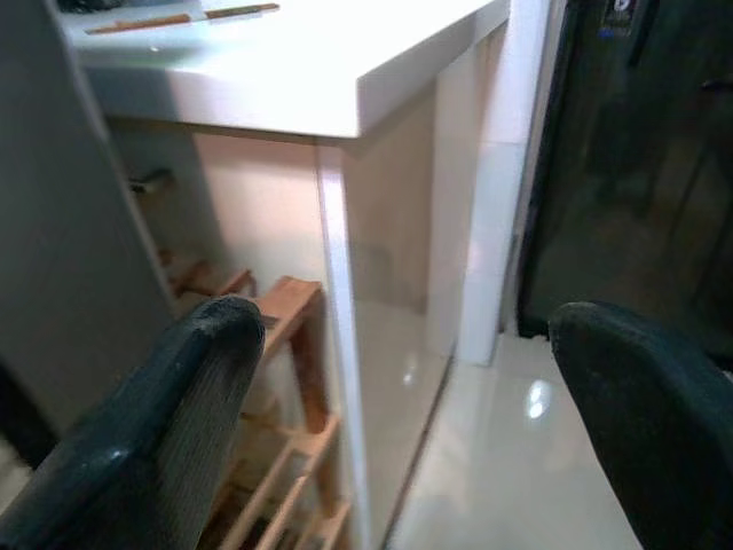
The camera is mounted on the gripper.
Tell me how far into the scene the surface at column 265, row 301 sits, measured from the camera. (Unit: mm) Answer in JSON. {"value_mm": 395}
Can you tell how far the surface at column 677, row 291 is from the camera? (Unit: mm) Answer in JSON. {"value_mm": 1003}
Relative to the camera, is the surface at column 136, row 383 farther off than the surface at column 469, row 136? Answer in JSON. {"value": false}
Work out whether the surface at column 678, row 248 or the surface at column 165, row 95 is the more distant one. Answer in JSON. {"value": "surface at column 678, row 248"}
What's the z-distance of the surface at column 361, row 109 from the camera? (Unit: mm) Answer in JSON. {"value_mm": 295}
